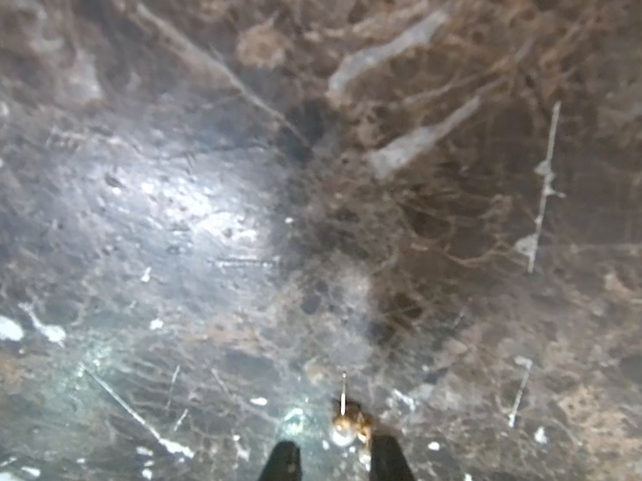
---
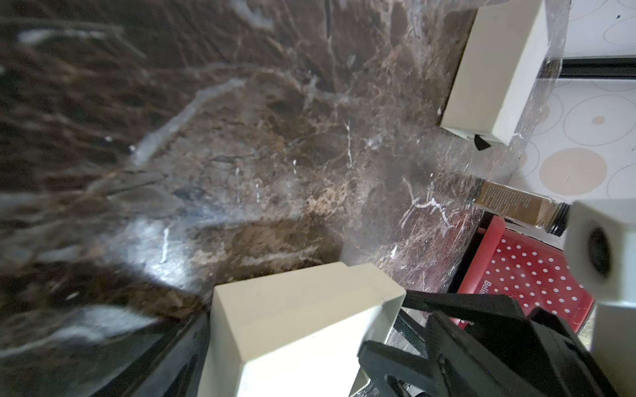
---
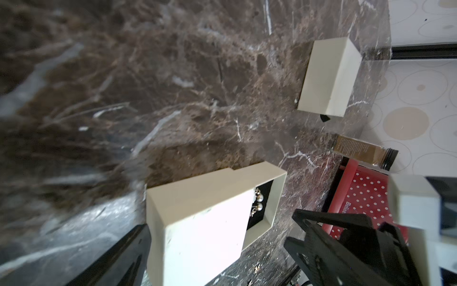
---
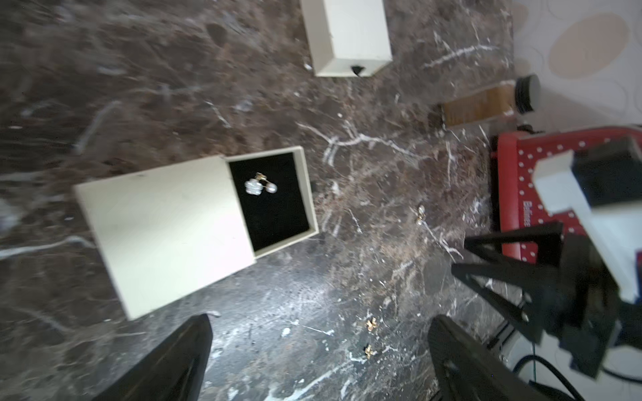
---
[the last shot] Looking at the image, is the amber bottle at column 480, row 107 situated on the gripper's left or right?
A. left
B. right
B
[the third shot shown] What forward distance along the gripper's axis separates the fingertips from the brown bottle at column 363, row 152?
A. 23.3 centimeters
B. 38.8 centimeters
A
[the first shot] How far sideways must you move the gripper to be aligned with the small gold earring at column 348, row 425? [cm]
0.3 centimeters to the right
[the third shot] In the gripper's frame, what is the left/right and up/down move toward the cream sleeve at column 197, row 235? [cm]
1.9 centimeters to the left, 1.1 centimeters down
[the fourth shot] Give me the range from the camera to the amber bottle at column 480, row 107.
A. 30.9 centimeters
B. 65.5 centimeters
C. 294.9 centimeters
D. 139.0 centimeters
A
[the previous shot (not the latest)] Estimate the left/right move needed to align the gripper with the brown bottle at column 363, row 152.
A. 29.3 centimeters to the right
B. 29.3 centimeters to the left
A
